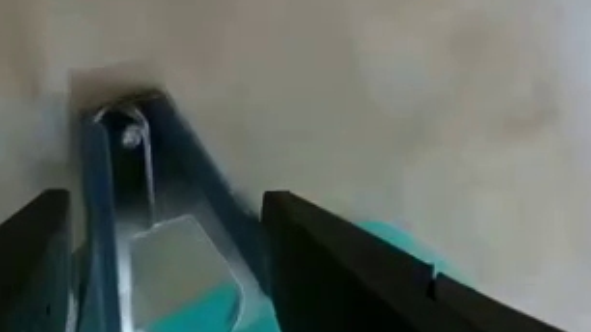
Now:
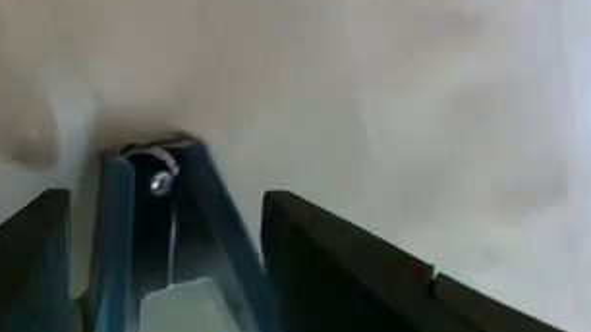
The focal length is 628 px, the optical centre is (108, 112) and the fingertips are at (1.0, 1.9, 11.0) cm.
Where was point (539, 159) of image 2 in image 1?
[528, 89]
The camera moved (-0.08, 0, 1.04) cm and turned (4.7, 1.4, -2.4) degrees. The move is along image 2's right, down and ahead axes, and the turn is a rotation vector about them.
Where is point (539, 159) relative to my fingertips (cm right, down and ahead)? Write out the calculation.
Same point in image 1: (528, 89)
Lens distortion: small
Without the rotation = (528, 89) rotated by (-4.7, -1.4, 2.4) degrees = (506, 158)
Disparity in x = 506 − 539 = -33 px
Pixels from centre = 506 − 108 = 398 px
Depth = (focal length × move right − pixels from centre × move ahead) / disparity = (628 × (-0.08) − 398 × 1.04) / (-33) = (-50.24 − 413.92) / (-33) = -464.16 / (-33) = 14.1 cm
Right of the camera = (x − centre x) × depth / focal length = (539 − 108) × 14.1 / 628 = 9.7 cm
Down from the camera = (y − centre y) × depth / focal length = (159 − 112) × 14.1 / 628 = 1.1 cm
Offset = (right, down, depth) − fingertips = (9.7, 1.1, 14.1) − (1.0, 1.9, 11.0) = (8.7, -0.8, 3.1) cm
Would the fingertips close on that exact spot? no
